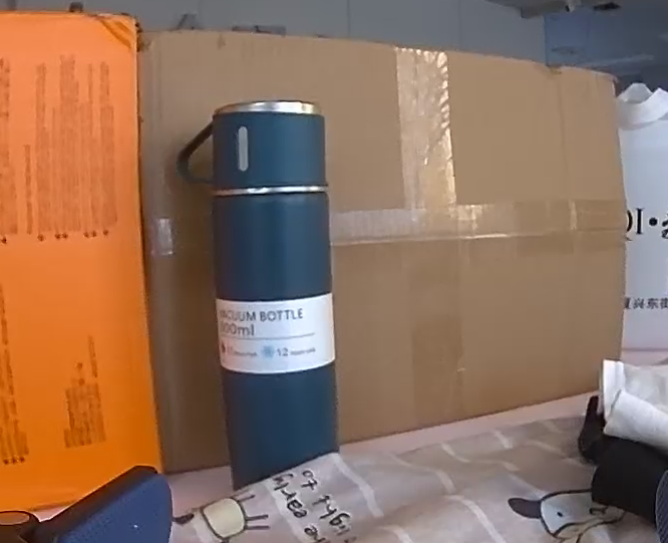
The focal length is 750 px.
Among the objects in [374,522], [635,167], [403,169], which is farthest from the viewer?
[635,167]

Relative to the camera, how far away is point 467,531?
0.31m

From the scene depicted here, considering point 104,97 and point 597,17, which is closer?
point 104,97

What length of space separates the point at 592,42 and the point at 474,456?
6220 millimetres

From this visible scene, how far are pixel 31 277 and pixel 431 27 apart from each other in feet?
17.86

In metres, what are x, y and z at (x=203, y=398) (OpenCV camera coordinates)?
(-0.083, 0.079, 0.460)

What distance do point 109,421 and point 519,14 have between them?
6202mm

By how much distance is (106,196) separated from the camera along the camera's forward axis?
0.42m

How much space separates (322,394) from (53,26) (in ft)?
0.86

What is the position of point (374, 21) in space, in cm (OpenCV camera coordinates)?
(26.4, -178.1, 513.0)

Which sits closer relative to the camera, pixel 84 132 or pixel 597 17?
pixel 84 132

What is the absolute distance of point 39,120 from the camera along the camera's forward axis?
0.40 m

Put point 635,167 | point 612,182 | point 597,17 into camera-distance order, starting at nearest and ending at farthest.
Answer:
point 612,182 < point 635,167 < point 597,17

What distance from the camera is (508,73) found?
0.56 m

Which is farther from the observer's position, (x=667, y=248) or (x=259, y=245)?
(x=667, y=248)

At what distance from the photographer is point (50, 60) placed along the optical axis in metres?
0.40

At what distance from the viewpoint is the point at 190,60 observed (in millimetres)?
442

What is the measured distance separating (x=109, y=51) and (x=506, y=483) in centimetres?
33.0

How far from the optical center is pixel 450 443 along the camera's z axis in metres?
0.48

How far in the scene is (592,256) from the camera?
608mm

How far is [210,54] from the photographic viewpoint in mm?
448

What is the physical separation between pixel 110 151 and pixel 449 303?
0.872ft

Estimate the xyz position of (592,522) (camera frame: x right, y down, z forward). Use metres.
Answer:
(0.118, 0.117, 0.320)
